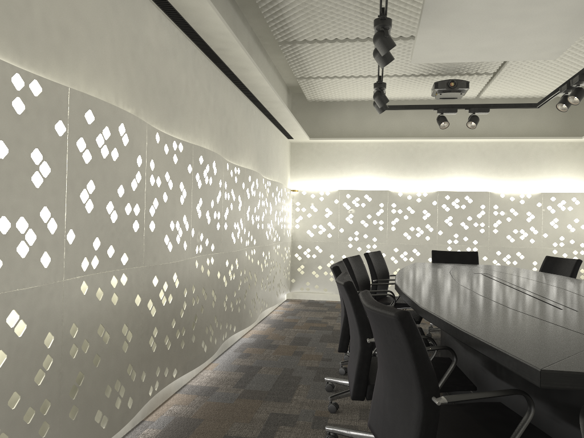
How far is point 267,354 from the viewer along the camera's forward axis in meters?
3.73

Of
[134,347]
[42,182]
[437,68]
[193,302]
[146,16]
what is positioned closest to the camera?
[42,182]

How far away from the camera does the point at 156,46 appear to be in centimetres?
252

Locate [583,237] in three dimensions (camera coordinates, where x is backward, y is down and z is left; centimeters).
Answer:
(-587, 22, -338)

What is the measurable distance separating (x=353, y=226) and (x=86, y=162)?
15.2 feet

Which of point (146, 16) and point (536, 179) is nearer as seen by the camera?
point (146, 16)

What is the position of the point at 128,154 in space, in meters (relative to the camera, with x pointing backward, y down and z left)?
(-2.11, -0.27, 0.68)

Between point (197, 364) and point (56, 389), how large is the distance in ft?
4.49

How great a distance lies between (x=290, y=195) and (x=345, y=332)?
384 cm

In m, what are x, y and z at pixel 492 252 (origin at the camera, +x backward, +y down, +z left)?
(-6.01, 0.40, -2.38)

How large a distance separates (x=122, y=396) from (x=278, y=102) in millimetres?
2956

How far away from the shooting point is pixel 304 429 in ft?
7.80

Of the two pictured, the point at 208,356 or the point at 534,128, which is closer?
the point at 208,356

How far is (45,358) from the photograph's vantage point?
67.3 inches

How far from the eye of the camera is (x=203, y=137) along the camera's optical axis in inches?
127

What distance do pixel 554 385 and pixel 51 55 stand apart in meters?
1.77

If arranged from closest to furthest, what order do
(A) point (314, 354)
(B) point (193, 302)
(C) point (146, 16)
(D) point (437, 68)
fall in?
(C) point (146, 16) → (B) point (193, 302) → (A) point (314, 354) → (D) point (437, 68)

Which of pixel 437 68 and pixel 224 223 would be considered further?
pixel 437 68

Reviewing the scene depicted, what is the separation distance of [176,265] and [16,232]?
120cm

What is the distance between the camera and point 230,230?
363 centimetres

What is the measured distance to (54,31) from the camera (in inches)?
67.6

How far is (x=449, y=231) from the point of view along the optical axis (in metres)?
6.11

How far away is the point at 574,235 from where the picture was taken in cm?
588
